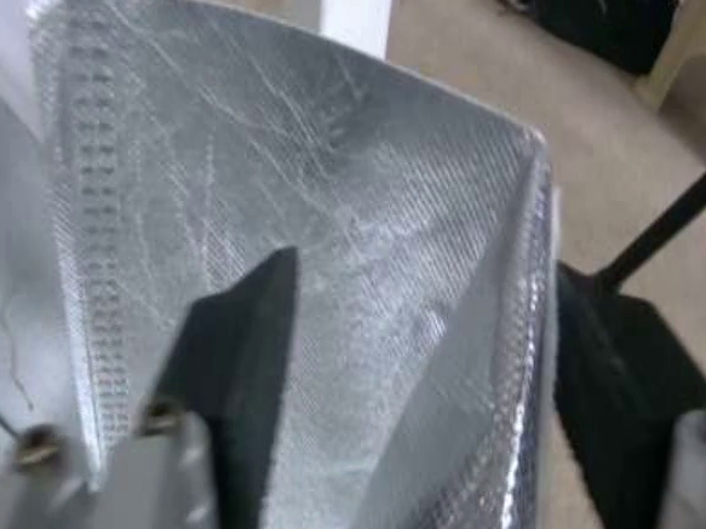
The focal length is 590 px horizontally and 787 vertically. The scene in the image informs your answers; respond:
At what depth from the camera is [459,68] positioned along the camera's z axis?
2.919 ft

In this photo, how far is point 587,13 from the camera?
100.4cm

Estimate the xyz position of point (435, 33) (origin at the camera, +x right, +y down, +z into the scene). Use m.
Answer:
(0.133, -0.281, 0.953)

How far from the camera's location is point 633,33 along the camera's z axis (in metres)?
0.974

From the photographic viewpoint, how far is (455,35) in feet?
3.179

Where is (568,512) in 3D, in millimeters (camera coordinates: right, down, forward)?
(161, 140, 437)

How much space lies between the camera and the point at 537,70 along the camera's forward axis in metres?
0.934

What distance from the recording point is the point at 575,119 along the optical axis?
0.851m

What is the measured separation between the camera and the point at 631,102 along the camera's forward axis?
92.9 cm

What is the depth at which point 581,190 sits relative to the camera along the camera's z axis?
2.380 feet

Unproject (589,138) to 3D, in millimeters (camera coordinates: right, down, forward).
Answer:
(330, -132, 820)

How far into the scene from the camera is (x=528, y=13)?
1.065 metres
